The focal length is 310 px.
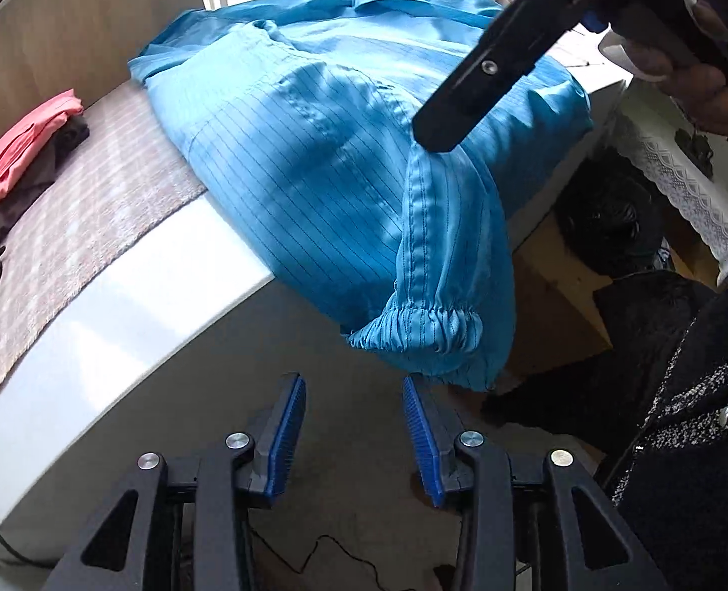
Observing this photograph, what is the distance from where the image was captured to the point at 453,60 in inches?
8.60

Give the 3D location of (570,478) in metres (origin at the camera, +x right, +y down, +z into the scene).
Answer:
(0.053, 0.046, 0.055)

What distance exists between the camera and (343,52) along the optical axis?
9.61 inches

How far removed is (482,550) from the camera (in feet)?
0.13

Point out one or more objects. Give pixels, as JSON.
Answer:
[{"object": "gathered cuff", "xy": [420, 329]}, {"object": "blue pinstriped jacket", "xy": [310, 161]}, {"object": "folded pink garment", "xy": [9, 161]}, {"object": "plaid cloth", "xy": [84, 221]}]

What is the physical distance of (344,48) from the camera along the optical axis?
24.7 cm

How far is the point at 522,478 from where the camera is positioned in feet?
0.20

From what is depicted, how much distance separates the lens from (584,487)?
51mm

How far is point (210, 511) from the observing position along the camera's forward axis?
0.162 ft

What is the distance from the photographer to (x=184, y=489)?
0.06m
